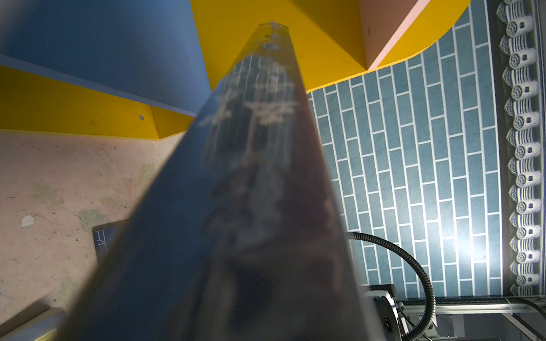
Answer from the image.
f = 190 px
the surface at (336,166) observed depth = 68.4 centimetres
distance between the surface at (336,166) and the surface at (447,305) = 58.4 centimetres
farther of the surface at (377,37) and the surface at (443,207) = The surface at (443,207)
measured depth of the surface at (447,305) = 66.0 centimetres
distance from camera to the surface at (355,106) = 63.4 centimetres
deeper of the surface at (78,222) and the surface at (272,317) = The surface at (78,222)
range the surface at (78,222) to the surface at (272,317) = 29.4 centimetres
